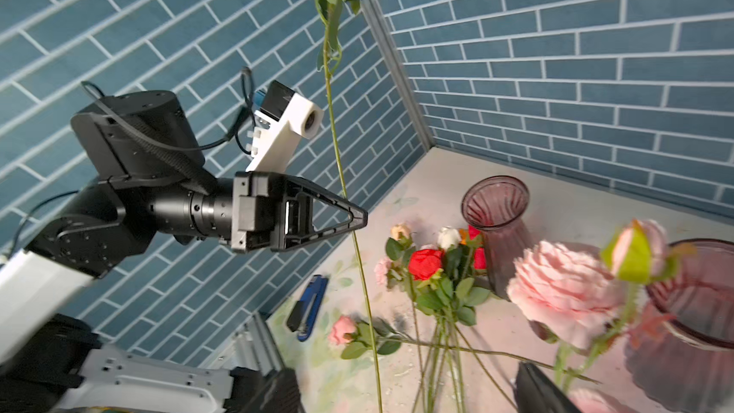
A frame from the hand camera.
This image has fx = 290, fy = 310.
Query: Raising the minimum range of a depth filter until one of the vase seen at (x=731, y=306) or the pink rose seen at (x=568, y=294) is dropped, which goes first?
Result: The pink rose
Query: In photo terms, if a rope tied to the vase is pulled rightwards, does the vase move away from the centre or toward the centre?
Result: Away from the centre
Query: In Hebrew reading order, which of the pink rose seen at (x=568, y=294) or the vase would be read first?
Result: The vase
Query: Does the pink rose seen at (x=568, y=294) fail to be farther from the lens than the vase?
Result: Yes
